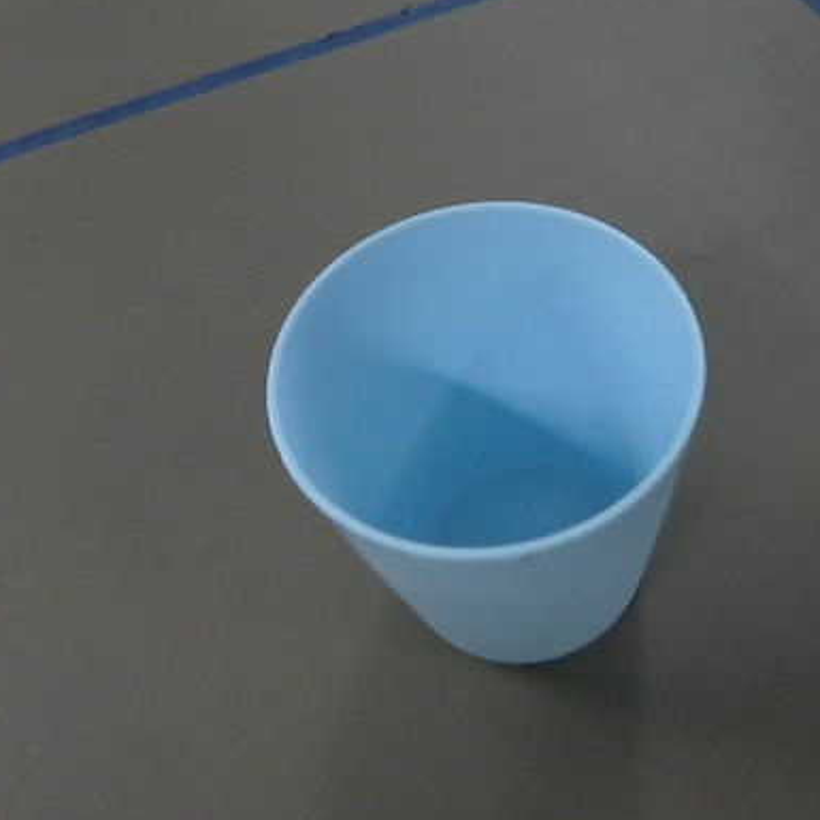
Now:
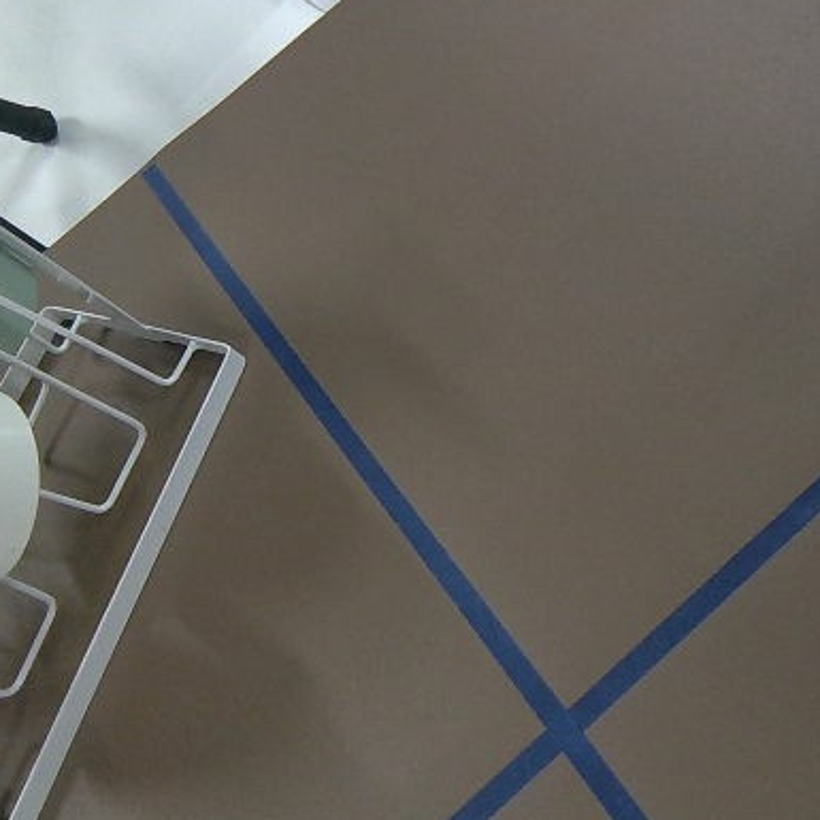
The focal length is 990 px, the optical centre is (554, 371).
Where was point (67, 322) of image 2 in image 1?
out of view
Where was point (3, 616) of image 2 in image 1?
out of view
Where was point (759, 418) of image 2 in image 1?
[39, 73]
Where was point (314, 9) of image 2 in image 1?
out of view
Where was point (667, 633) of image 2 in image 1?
out of view
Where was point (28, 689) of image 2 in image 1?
out of view
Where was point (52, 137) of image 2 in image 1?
out of view
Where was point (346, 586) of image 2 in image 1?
out of view
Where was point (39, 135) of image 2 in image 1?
out of view
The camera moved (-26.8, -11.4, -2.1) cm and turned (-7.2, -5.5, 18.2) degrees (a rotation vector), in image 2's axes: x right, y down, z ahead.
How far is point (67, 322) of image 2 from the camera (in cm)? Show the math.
Same point in image 1: out of view, so can't triangulate
Depth by eye ~ 52.8 cm
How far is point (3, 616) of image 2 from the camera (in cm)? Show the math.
Same point in image 1: out of view, so can't triangulate
Depth by eye ~ 45.5 cm
